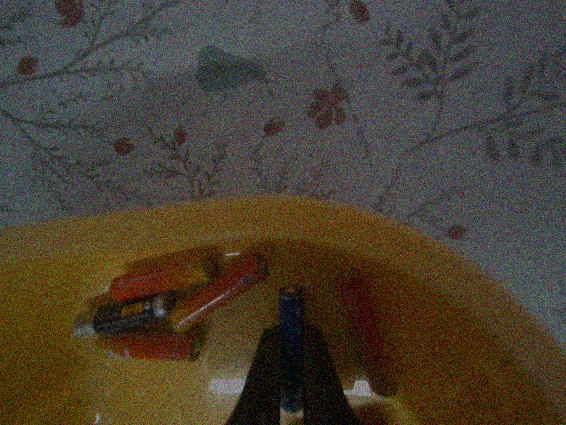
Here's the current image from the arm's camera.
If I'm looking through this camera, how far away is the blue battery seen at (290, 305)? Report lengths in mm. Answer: 89 millimeters.
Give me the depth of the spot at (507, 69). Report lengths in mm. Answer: 86 millimeters.
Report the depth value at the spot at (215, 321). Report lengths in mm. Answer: 105 millimeters.
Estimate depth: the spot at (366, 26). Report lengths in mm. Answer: 93 millimeters.
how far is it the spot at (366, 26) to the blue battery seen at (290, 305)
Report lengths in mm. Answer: 107 millimeters.
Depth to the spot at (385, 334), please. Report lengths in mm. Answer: 96 millimeters.
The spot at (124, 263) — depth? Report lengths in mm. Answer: 108 millimeters.
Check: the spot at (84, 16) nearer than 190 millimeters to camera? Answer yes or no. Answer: Yes.
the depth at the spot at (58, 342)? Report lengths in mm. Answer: 105 millimeters.
